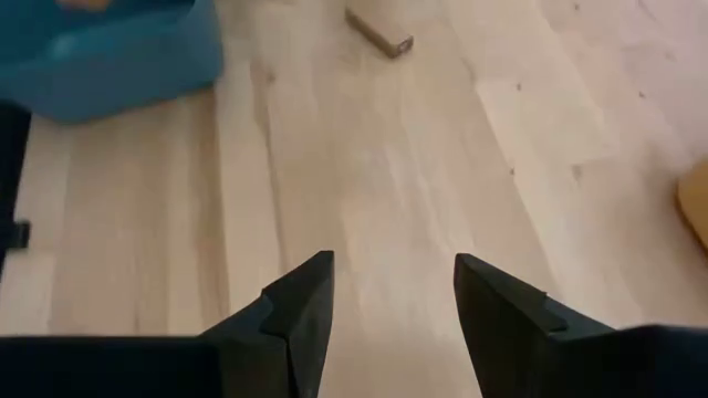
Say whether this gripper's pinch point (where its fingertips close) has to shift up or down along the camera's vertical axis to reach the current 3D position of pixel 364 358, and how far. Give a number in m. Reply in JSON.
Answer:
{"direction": "down", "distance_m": 0.088}

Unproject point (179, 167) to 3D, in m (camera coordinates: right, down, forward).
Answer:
(-0.154, -0.029, 0.313)

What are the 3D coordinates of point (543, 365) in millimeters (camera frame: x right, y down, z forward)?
(32, 28, 61)

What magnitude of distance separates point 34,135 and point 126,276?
18.9 centimetres

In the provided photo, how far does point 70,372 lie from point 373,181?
262 mm

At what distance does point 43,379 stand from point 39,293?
331mm

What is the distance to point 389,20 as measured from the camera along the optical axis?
0.35 meters

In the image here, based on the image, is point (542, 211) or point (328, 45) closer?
point (542, 211)

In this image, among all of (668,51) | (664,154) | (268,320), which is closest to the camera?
(268,320)

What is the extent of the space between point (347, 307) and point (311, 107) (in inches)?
7.04

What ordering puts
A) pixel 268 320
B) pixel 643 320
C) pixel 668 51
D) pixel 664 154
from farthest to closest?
pixel 668 51, pixel 664 154, pixel 643 320, pixel 268 320

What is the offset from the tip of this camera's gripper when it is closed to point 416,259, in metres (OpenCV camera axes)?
(0.035, 0.025, 0.156)

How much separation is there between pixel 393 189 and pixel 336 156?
0.06m

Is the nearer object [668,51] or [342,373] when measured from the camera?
[342,373]

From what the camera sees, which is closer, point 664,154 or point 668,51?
point 664,154

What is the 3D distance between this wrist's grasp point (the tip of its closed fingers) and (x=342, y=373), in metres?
0.16

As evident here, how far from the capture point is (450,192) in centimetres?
28.2

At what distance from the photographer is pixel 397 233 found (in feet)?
0.90

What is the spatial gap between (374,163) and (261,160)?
9.7 cm

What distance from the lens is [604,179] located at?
275mm

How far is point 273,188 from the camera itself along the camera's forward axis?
0.975 ft

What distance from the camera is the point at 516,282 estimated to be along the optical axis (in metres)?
0.08

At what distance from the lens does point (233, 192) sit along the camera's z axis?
0.981 ft

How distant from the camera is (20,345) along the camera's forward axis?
0.114 ft

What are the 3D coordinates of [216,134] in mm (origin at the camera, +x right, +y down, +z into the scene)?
(-126, -60, 323)

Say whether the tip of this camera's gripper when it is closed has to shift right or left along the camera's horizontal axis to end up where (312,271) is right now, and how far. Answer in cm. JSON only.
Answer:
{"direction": "left", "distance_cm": 2.1}

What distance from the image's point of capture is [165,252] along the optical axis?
0.931 feet
